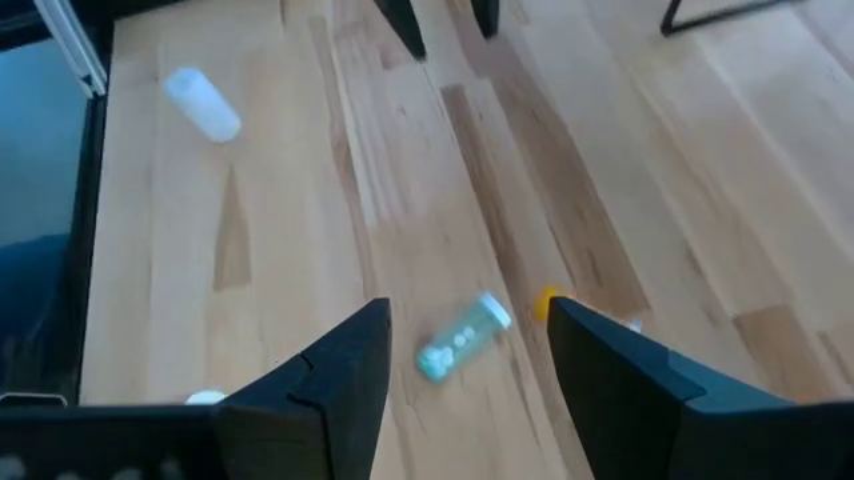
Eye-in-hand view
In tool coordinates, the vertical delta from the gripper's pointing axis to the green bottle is 10 cm down.
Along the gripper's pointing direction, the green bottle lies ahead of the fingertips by 15 cm.
